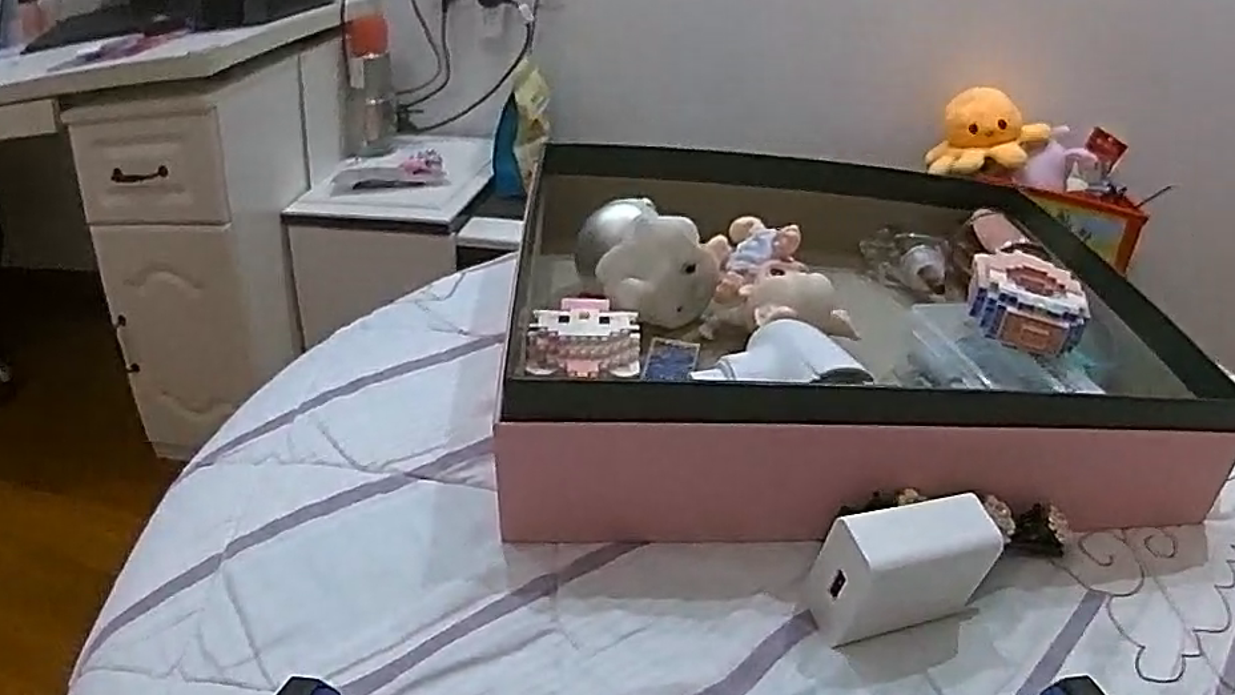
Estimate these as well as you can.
Facing the same way as the lens, would the white charger cube at (904,567) be off to your right or left?
(a) right
(b) left
a
With the gripper at the image centre, which of its sides is more likely to bump the white charger cube at (904,567), left or right?
(a) right
(b) left
a
